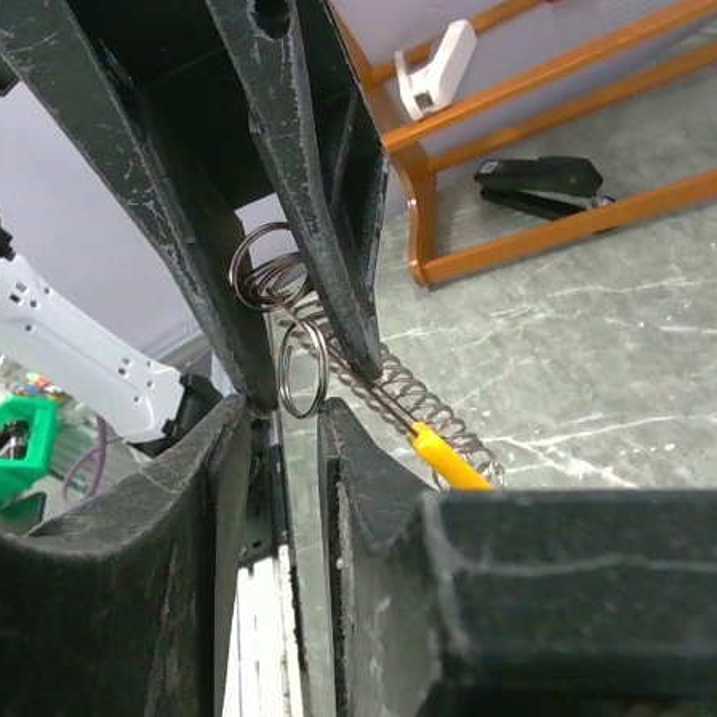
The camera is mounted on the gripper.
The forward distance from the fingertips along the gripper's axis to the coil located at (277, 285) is 2.6 centimeters.
